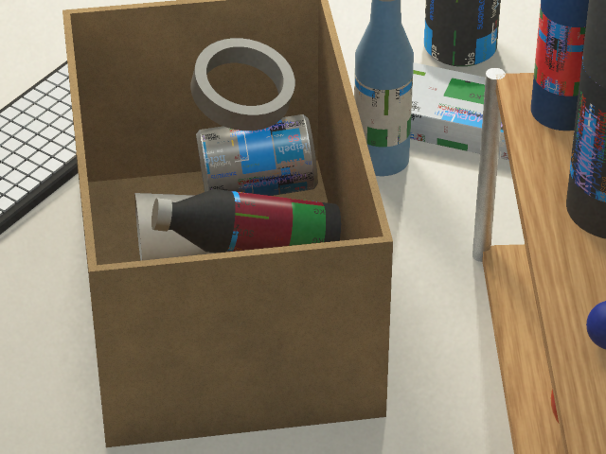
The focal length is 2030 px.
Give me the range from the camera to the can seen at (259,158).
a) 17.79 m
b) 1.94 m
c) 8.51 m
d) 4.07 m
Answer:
b
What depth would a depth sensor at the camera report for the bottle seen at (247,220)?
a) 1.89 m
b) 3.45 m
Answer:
a
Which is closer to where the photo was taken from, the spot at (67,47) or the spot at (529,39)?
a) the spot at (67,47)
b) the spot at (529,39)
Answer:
a
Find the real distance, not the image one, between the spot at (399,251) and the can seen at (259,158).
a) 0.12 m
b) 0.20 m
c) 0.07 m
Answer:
b
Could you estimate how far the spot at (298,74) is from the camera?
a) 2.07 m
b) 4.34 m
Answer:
a
